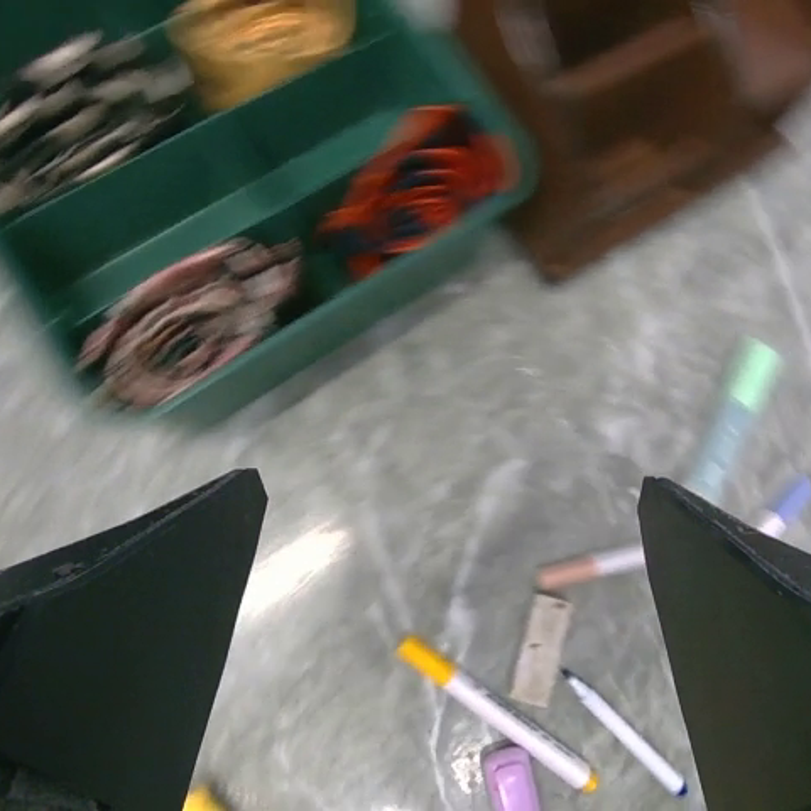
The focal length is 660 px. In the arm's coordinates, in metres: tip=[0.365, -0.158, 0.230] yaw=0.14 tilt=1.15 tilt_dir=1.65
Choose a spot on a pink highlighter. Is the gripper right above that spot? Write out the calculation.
Pink highlighter: pixel (506, 767)
Going straight down, the gripper lands at: (418, 546)
Error right in the picture ≈ 0.046 m
Error up in the picture ≈ -0.109 m
Picture right, in the arm's axes = (cos(yaw), sin(yaw)) = (cos(0.14), sin(0.14)) = (0.990, 0.140)
Picture up, in the arm's axes = (-sin(yaw), cos(yaw)) = (-0.140, 0.990)
Move = error right × picture right + error up × picture up = 0.046 × (0.990, 0.140) + (-0.109) × (-0.140, 0.990) = (0.061, -0.101) m
Target = tip + move = (0.365, -0.158) + (0.061, -0.101) = (0.426, -0.259) m
Length of the move = √(0.061² + (-0.101)²) = 0.118 m
Lined up (within 0.02 m)? 0.118 ≥ 0.02, so no
